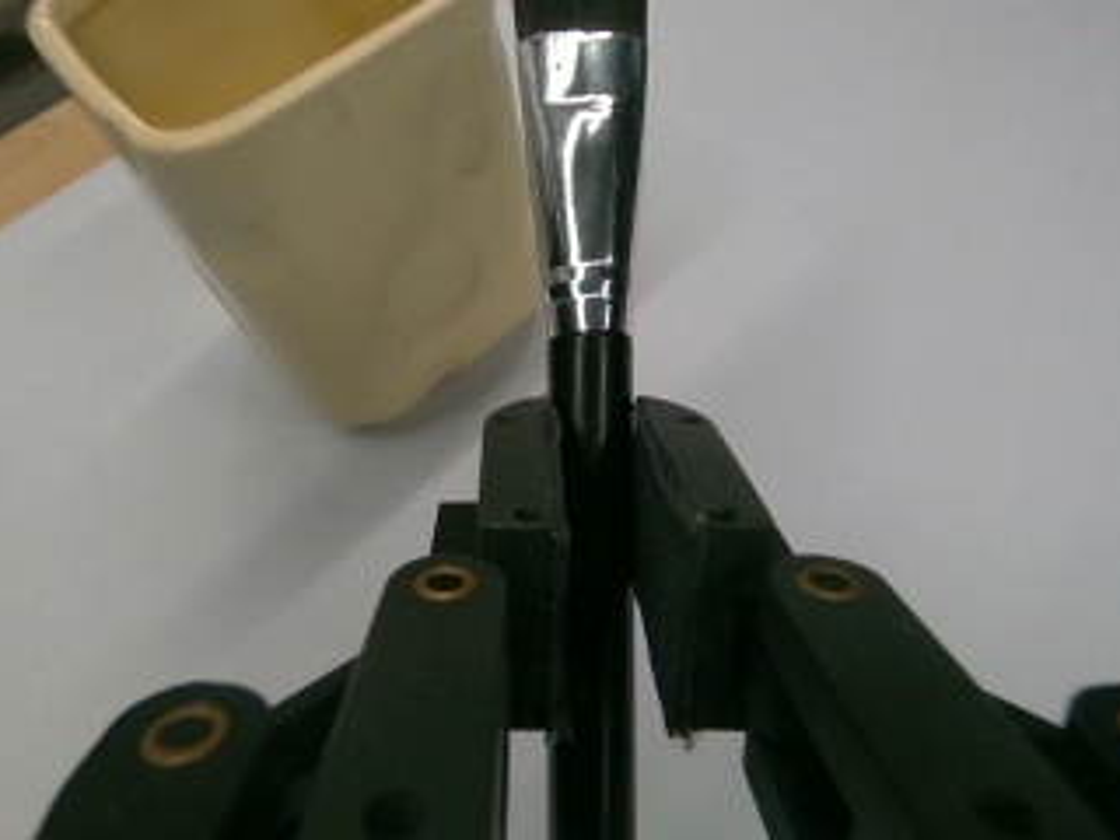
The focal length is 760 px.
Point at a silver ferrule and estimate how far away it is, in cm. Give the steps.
Position in the image: (579, 64)
Edges: (533, 183), (635, 183)
Size in the image = 635 - 533 = 102 px
Physical size ≈ 1.3 cm
Depth = focal length * physical size / size in the image = 760 * 1.3 / 102 = 9.7 cm
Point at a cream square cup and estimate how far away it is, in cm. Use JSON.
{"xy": [306, 117], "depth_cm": 13.8}
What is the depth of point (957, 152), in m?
0.25
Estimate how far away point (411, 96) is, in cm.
15.0
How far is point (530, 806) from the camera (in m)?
0.17
